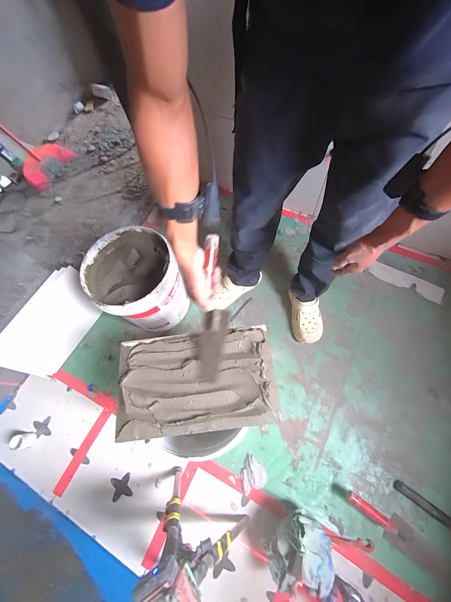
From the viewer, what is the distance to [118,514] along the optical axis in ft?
2.691

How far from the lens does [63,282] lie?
97.7 cm

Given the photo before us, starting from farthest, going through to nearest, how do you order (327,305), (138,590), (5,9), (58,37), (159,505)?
1. (58,37)
2. (5,9)
3. (327,305)
4. (159,505)
5. (138,590)

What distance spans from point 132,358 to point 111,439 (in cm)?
50.6

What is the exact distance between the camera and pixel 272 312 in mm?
1058

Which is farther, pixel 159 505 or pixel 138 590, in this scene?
pixel 159 505

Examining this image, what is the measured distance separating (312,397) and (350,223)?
0.661 m

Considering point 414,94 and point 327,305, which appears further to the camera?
point 327,305

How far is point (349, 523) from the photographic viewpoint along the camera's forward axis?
0.799 metres

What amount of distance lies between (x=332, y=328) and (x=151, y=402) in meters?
0.779

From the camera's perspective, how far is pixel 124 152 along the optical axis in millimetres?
1533

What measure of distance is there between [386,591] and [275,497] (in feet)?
1.261

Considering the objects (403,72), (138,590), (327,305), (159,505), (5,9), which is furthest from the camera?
(5,9)

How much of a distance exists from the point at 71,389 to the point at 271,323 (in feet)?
2.840

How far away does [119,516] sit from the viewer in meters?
0.817

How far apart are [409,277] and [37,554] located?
5.278 feet

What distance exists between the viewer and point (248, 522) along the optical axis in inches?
31.03

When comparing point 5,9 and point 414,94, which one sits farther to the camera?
point 5,9

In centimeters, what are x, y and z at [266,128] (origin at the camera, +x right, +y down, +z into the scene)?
(7.5, -31.6, 44.6)

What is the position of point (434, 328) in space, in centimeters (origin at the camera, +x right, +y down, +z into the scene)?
(86.5, 11.2, 100.5)

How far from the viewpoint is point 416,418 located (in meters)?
0.893

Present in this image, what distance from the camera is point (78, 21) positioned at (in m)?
1.459

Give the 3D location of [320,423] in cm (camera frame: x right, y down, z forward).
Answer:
(34.8, 44.9, 89.5)
